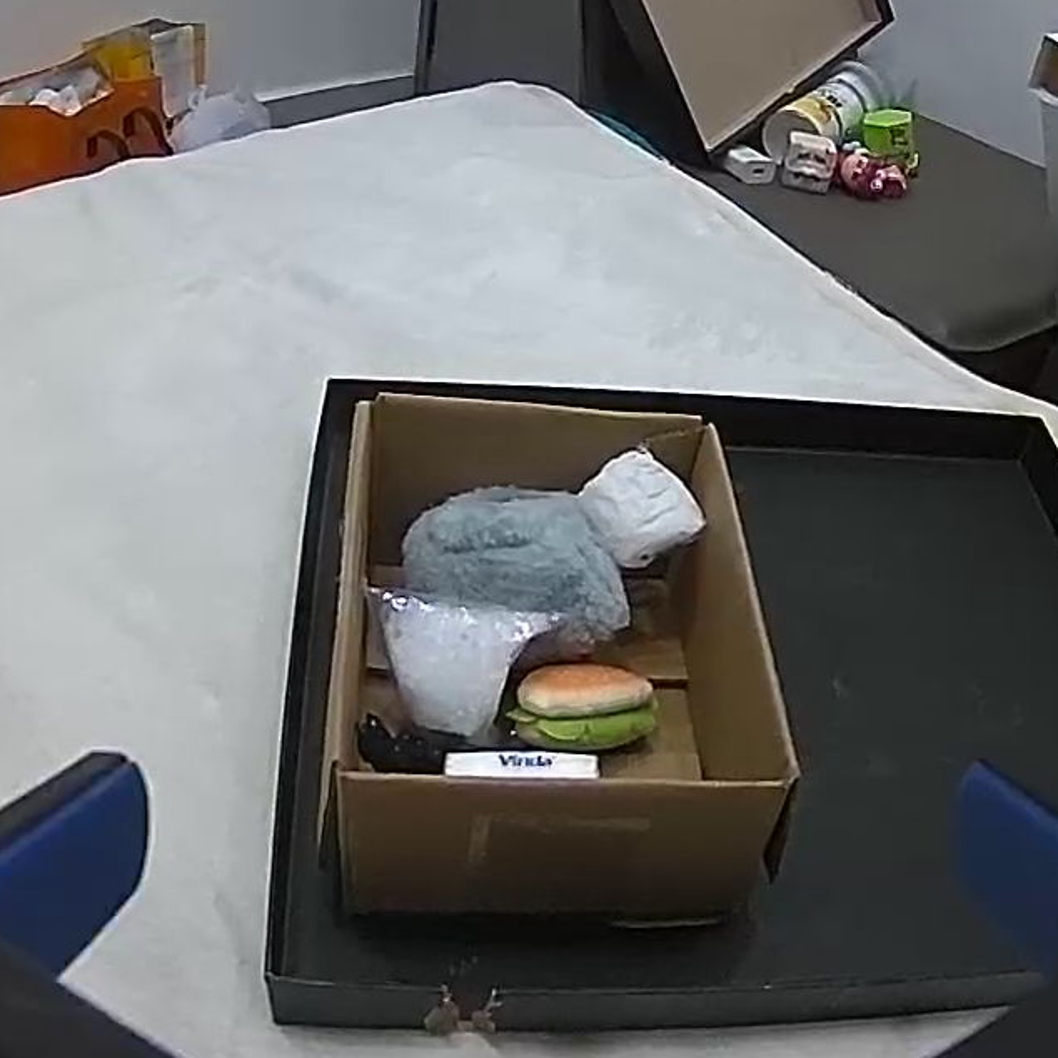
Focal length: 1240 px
Could you tell me how long the fluffy light-blue plush is in the real world?
A: 5.0 centimetres
B: 17.0 centimetres
C: 9.2 centimetres
C
What's the range from the camera to the cardboard box seen at [678, 826]?
A: 17.9 centimetres
B: 59.8 centimetres
C: 26.7 centimetres
D: 40.0 centimetres
D
From the camera's point of view, is the fluffy light-blue plush or the black tray farther away?
A: the fluffy light-blue plush
B: the black tray
B
